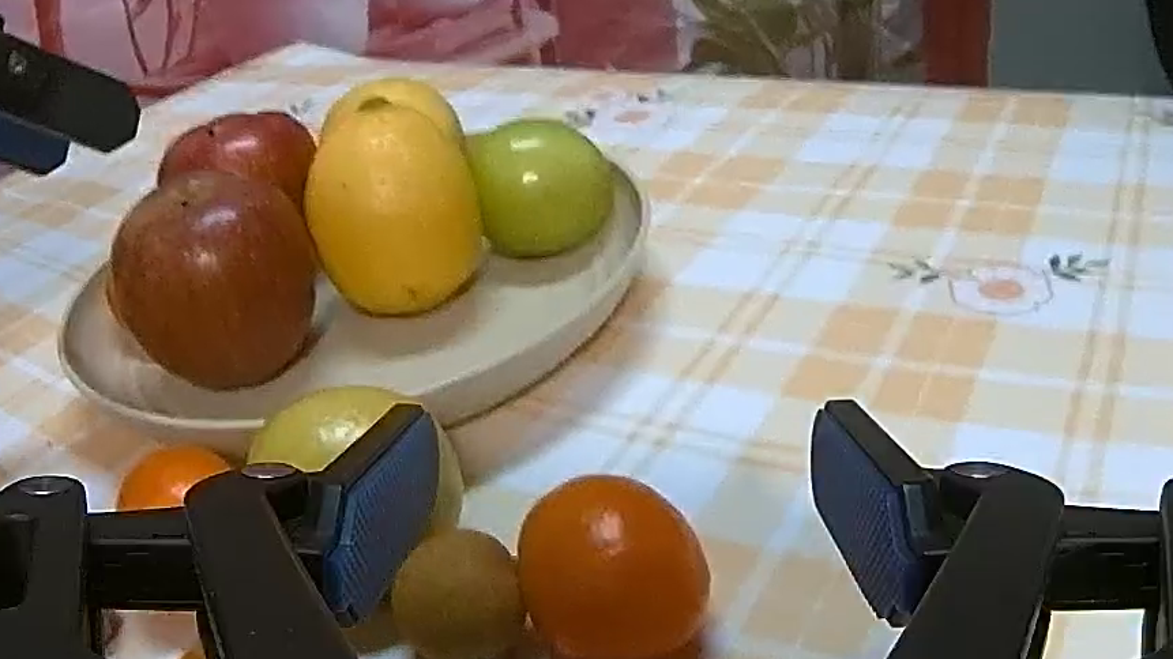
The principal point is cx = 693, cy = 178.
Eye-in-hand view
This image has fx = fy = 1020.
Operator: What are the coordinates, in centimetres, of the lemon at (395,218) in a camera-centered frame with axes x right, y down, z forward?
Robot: (-6.7, 1.0, 29.1)
